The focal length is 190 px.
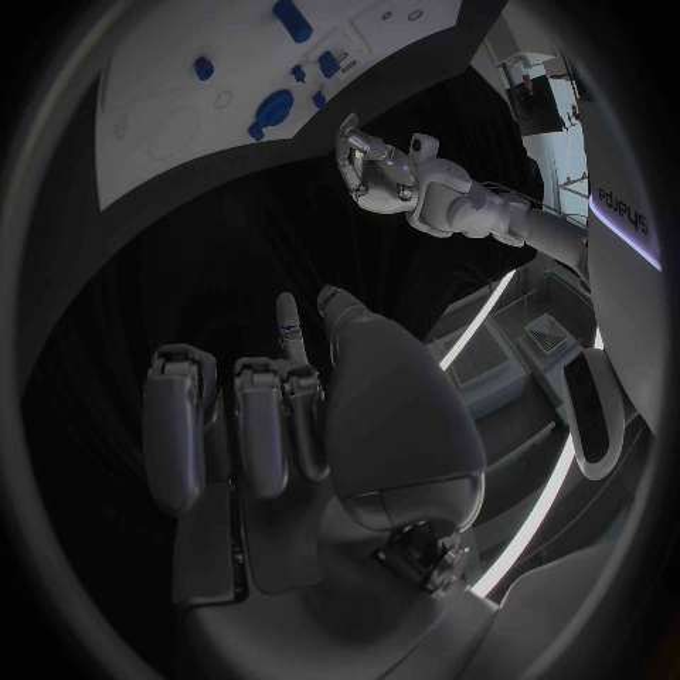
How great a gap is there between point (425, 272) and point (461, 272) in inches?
11.64

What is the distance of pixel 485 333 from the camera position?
2176 millimetres

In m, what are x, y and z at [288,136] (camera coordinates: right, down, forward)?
(-0.109, -0.372, 0.333)

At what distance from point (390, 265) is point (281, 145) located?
788 millimetres

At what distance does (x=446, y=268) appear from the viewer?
1.070m

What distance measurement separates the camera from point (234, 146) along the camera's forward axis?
232 mm

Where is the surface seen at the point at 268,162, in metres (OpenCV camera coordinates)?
(-0.175, -0.368, 0.394)

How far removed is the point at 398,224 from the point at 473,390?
6.213 feet

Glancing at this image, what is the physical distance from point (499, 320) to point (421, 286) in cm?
218.9

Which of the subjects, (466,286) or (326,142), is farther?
(466,286)

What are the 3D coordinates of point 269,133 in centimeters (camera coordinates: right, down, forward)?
(-12.8, -31.9, 27.3)

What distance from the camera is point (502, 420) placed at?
181.6cm

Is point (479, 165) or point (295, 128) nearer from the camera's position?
point (295, 128)

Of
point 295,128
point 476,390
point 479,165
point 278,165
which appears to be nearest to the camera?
point 295,128

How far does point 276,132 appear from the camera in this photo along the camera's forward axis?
286mm

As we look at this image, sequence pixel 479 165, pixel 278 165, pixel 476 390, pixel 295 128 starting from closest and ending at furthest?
1. pixel 295 128
2. pixel 278 165
3. pixel 479 165
4. pixel 476 390

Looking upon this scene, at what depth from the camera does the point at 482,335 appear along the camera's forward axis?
85.80 inches

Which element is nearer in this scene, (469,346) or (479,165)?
(479,165)

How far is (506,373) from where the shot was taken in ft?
5.936

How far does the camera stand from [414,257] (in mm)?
1009

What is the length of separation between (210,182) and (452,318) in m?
2.950

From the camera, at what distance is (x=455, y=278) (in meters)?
1.106

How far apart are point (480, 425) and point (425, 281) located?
1.903 metres
